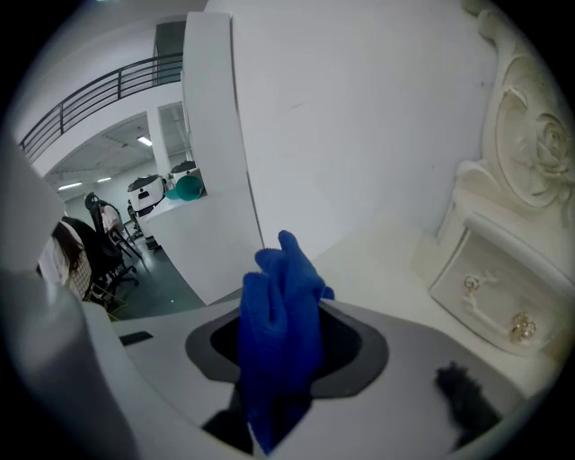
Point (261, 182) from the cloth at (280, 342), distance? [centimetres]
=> approximately 65.2 cm
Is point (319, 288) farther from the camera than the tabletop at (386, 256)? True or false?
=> false
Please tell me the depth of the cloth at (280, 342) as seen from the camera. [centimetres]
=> approximately 6.0 cm
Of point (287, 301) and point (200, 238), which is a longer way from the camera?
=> point (200, 238)
